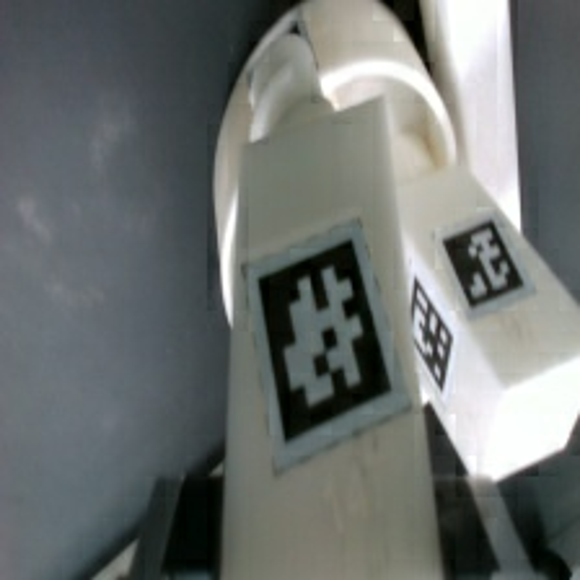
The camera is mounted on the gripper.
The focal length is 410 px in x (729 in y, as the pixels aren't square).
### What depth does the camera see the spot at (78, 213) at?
169 mm

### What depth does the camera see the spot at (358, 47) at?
135 mm

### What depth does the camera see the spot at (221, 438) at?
255 mm

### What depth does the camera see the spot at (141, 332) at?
204 mm

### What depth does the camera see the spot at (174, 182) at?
174 mm

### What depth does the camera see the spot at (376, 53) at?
136 mm

